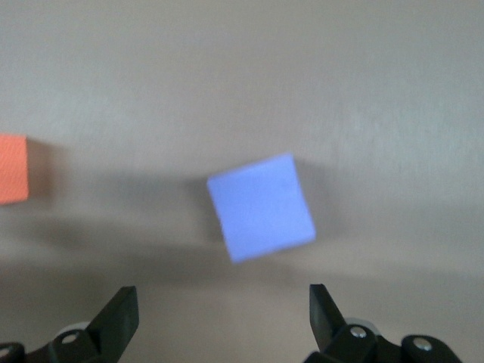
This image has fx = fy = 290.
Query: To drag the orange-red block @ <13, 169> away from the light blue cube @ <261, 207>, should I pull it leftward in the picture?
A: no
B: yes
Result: B
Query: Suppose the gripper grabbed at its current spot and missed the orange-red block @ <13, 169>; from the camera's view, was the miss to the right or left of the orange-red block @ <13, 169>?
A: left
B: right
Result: B
